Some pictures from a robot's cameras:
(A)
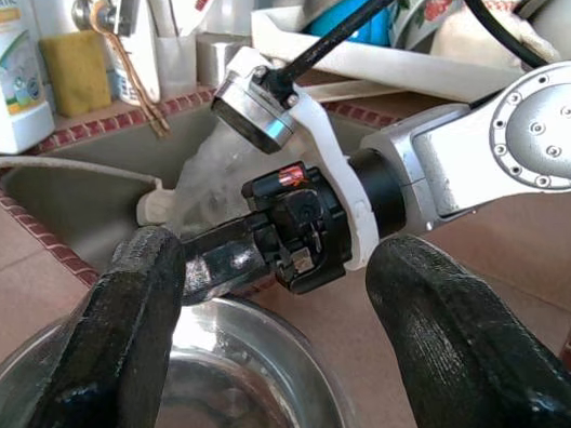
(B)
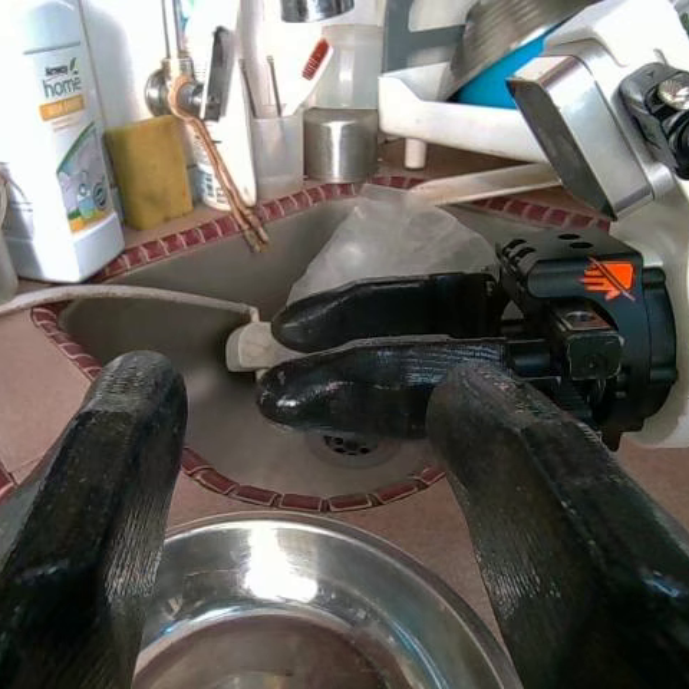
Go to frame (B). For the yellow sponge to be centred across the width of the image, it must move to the right.
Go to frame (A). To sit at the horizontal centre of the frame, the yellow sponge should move right.
